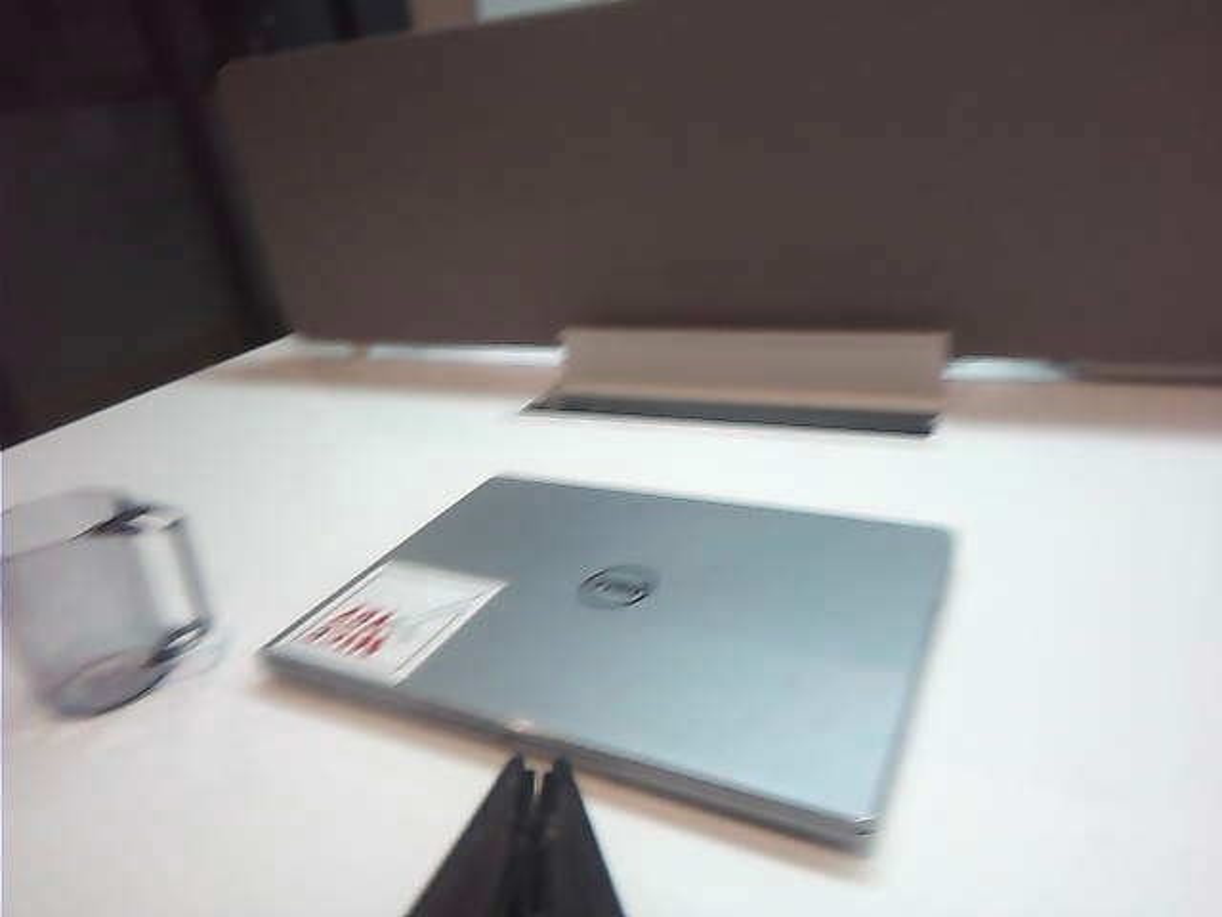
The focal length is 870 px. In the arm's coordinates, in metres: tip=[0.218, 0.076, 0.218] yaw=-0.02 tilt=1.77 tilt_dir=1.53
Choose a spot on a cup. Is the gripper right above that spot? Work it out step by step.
Cup: at (96, 598)
Going straight down, the gripper lands: below the picture
Offset right in the picture ≈ -0.277 m
Offset up in the picture ≈ 0.308 m
Picture right, in the arm's axes = (cos(yaw), sin(yaw)) = (cos(-0.02), sin(-0.02)) = (1.000, -0.020)
Picture up, in the arm's axes = (-sin(yaw), cos(yaw)) = (0.020, 1.000)
Move = offset right × picture right + offset up × picture up = -0.277 × (1.000, -0.020) + 0.308 × (0.020, 1.000) = (-0.271, 0.314) m
Target = tip + move = (0.218, 0.076) + (-0.271, 0.314) = (-0.053, 0.390) m
Length of the move = √((-0.271)² + 0.314²) = 0.415 m
Lined up (within 0.02 m)? 0.415 ≥ 0.02, so no
